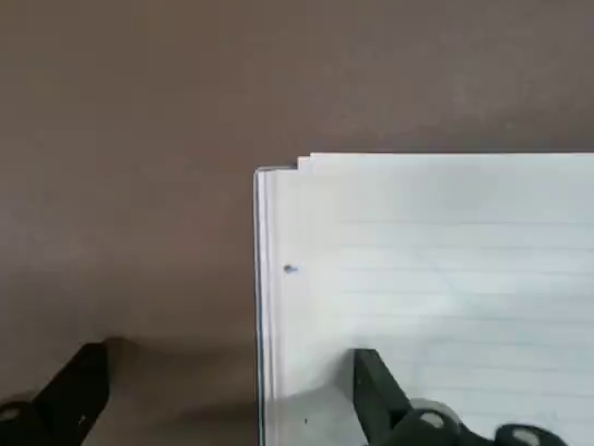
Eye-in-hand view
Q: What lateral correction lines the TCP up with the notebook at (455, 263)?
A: Right by 0.076 m
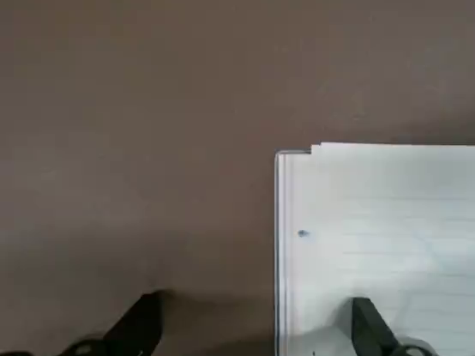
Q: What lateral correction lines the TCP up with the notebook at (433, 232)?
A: Right by 0.076 m
